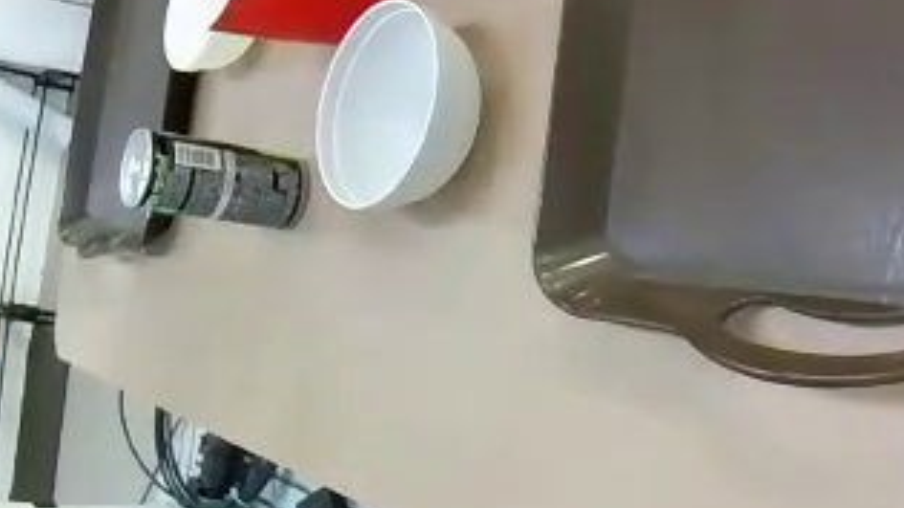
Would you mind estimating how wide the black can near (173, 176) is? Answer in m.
0.048 m
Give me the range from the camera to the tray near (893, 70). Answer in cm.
32.3 cm
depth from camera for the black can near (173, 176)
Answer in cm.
63.5 cm
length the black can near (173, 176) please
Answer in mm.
122 mm
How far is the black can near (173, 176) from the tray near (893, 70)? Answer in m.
0.431 m
